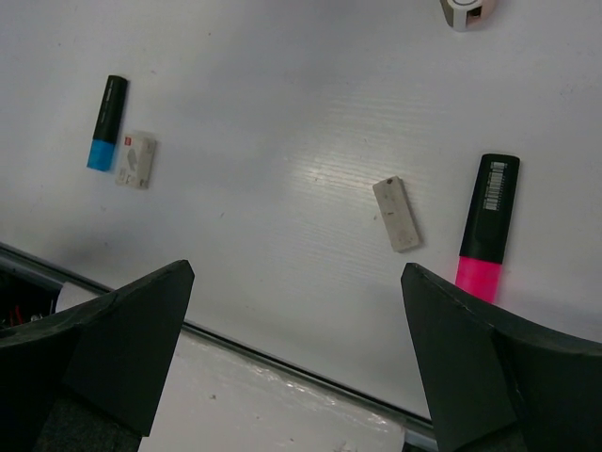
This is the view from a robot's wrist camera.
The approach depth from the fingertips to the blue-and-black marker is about 27.5 cm.
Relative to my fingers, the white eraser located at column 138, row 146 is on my left.
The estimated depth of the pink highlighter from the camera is 24.5 cm.
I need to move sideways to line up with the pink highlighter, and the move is 12.6 cm to the right.
